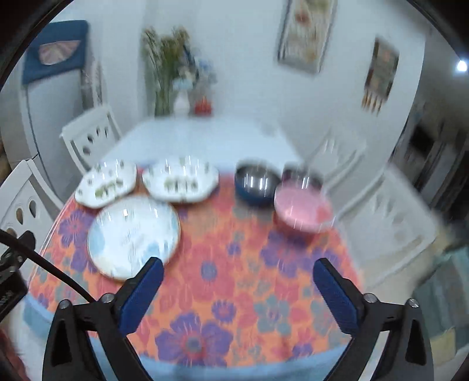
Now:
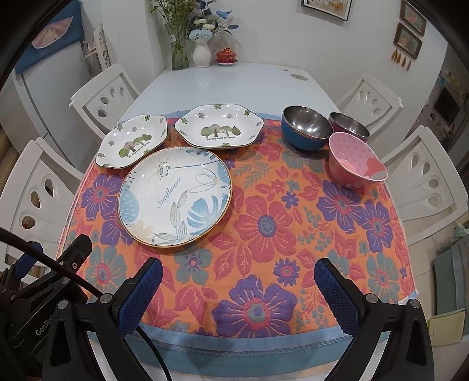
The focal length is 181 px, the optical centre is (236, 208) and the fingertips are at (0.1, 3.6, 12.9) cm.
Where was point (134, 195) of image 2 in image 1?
[102, 233]
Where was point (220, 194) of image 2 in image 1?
[170, 241]
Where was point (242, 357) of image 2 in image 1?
out of view
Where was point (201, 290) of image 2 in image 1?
[147, 319]
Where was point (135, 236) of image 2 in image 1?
[99, 267]
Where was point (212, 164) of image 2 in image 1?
[168, 215]
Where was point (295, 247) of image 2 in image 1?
[234, 291]
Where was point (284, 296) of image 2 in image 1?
[220, 333]
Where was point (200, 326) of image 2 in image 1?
[145, 349]
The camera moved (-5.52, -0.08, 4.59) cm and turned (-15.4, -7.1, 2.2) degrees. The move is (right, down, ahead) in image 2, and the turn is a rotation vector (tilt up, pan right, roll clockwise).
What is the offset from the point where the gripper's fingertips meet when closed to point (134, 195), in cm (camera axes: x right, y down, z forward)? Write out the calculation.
Same point in image 1: (102, 233)
Lens distortion: too large to triangulate
Estimated depth ≈ 29.0 cm
Right of the camera ≈ -18.3 cm
Down from the camera ≈ -2.3 cm
Offset = (right, down, depth) − fingertips = (-18.3, -2.3, 29.0) − (0.1, 3.6, 12.9) = (-18.4, -5.9, 16.1) cm
Between the fingers? no
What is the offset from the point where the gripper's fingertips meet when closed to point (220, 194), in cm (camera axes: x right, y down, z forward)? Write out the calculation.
Same point in image 1: (170, 241)
Lens distortion: too large to triangulate
Estimated depth ≈ 29.7 cm
Right of the camera = (x − centre x) × depth ÷ focal length = (220 − 236) × 29.7 ÷ 181 = -2.6 cm
Down from the camera = (y − centre y) × depth ÷ focal length = (194 − 208) × 29.7 ÷ 181 = -2.3 cm
Offset = (right, down, depth) − fingertips = (-2.6, -2.3, 29.7) − (0.1, 3.6, 12.9) = (-2.7, -5.9, 16.8) cm
Between the fingers? no
